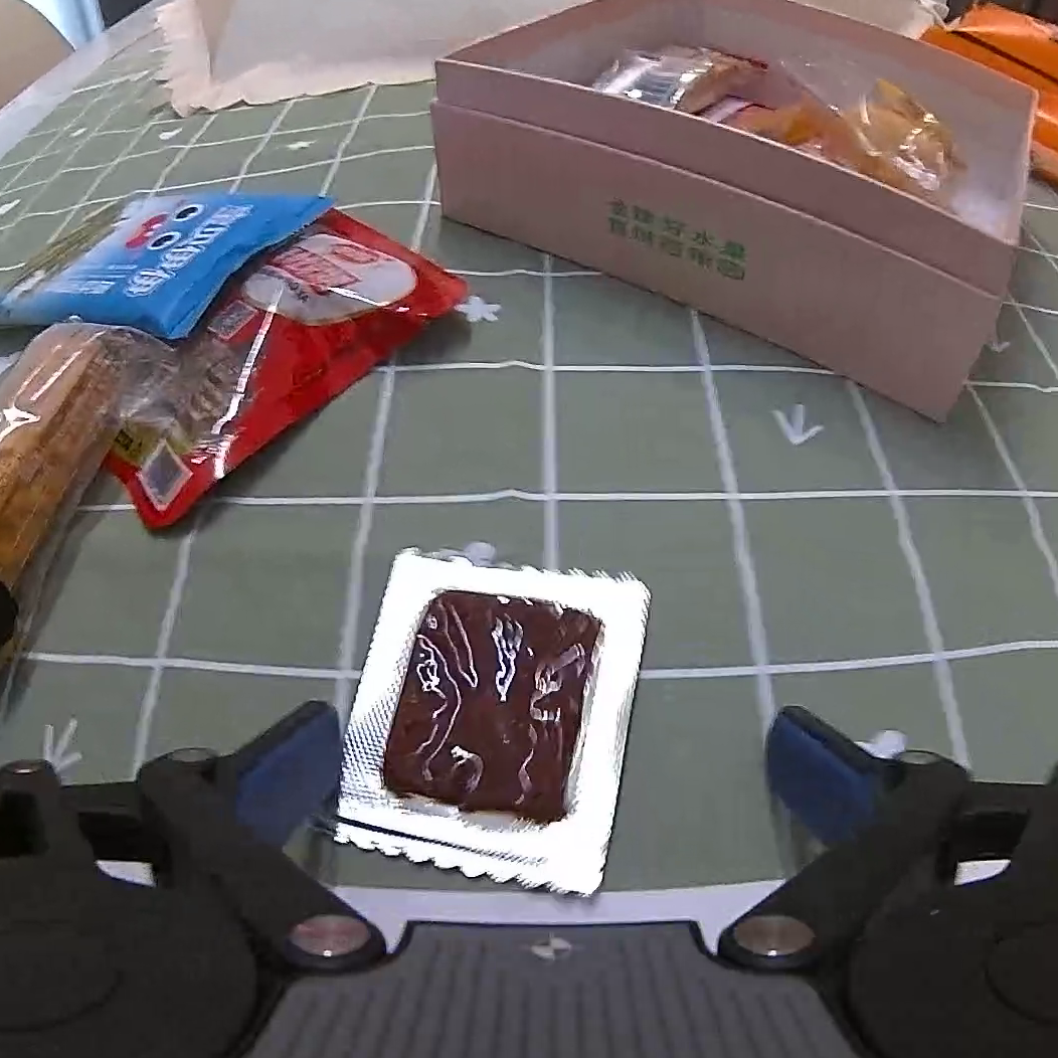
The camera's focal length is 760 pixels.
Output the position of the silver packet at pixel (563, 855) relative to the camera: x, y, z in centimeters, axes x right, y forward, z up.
(0.3, 14.5, -6.4)
